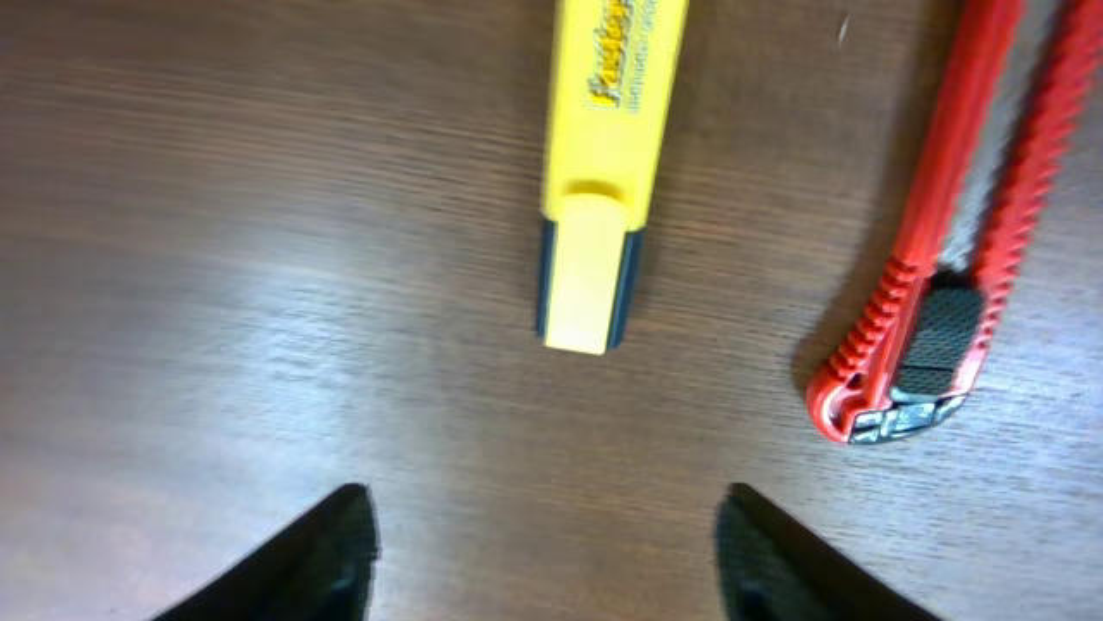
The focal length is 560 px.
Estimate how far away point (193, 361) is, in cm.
18.6
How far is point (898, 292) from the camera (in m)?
0.132
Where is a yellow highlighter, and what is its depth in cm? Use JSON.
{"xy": [617, 35], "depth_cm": 11.1}
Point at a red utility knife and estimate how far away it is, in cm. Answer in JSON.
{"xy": [890, 387], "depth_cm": 14.2}
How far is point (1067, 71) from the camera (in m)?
0.108
